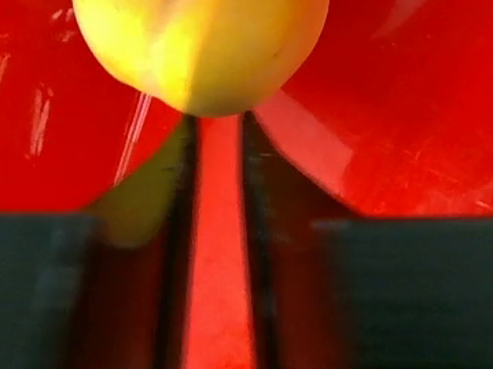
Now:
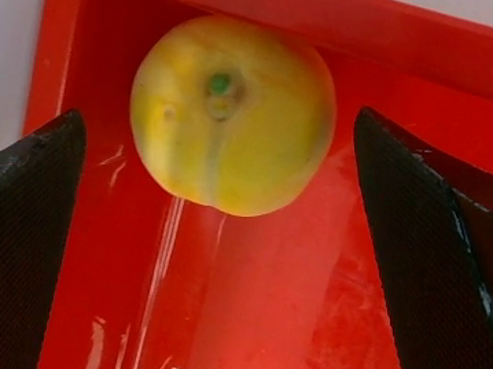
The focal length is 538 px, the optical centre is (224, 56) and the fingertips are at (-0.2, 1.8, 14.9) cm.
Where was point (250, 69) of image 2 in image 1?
out of view
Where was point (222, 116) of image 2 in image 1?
out of view
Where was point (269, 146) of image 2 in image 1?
[234, 30]
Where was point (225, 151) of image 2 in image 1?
[178, 28]
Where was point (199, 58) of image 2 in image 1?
out of view
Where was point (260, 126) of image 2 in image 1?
[225, 4]
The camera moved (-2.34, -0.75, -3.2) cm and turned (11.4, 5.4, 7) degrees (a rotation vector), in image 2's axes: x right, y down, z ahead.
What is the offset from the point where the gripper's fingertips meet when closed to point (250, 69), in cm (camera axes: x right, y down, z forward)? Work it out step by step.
Match in image 1: out of view, so can't triangulate
Estimated depth ≈ 13.6 cm
Right of the camera = (x - centre x) * depth / focal length = (250 - 224) * 13.6 / 538 = 0.7 cm
Down from the camera = (y - centre y) * depth / focal length = (69 - 56) * 13.6 / 538 = 0.3 cm
Offset = (right, down, depth) - fingertips = (0.7, 0.3, 13.6) - (-0.2, 1.8, 14.9) = (0.9, -1.5, -1.3) cm
If I closed now, would that point be between the fingertips? no
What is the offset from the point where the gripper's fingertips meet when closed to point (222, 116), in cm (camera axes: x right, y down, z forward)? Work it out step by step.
Match in image 1: out of view, so can't triangulate
Estimated depth ≈ 13.8 cm
Right of the camera = (x - centre x) * depth / focal length = (222 - 224) * 13.8 / 538 = -0.1 cm
Down from the camera = (y - centre y) * depth / focal length = (116 - 56) * 13.8 / 538 = 1.5 cm
Offset = (right, down, depth) - fingertips = (-0.1, 1.5, 13.8) - (-0.2, 1.8, 14.9) = (0.1, -0.3, -1.1) cm
If I closed now, would that point be between the fingertips? maybe
